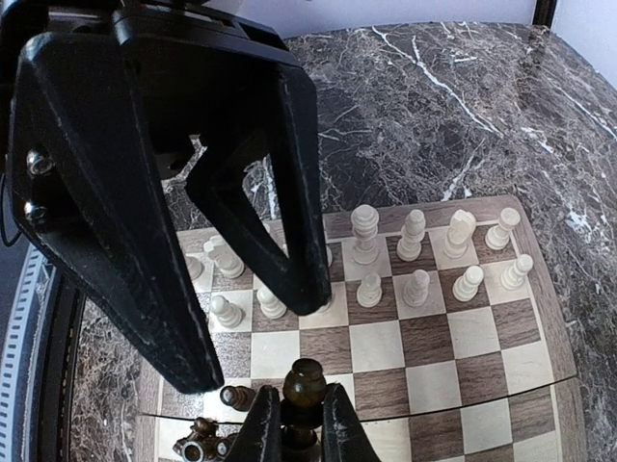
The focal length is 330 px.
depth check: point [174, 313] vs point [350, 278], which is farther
Probably point [350, 278].
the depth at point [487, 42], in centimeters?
Close to 38.8 cm.
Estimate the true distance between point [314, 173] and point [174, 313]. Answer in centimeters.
Roughly 6.0 cm.
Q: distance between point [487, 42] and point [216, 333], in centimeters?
It's about 52.1 cm.
